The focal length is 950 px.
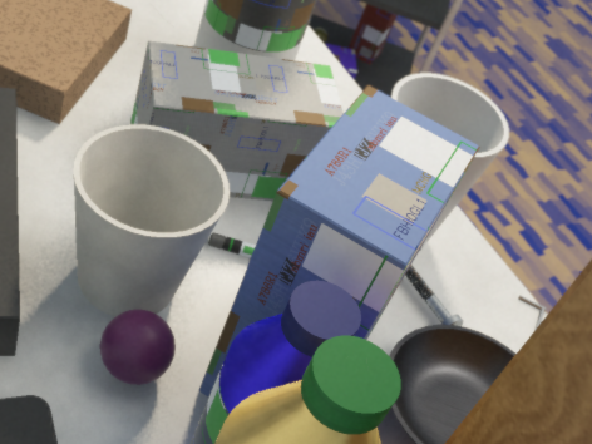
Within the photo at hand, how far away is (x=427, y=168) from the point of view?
446 millimetres

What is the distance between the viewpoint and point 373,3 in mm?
2063

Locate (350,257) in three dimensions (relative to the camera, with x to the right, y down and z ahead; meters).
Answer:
(0.023, 0.015, 0.410)

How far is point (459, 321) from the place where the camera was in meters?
0.589

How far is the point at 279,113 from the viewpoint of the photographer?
58.6 cm

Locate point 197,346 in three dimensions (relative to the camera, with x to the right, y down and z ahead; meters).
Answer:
(-0.056, 0.071, 0.535)

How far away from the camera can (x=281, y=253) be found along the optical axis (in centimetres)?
42.7

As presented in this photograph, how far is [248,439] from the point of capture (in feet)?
1.078

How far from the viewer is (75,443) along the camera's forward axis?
471mm

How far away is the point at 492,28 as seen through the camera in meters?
2.668

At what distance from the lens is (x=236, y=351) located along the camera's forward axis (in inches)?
15.97
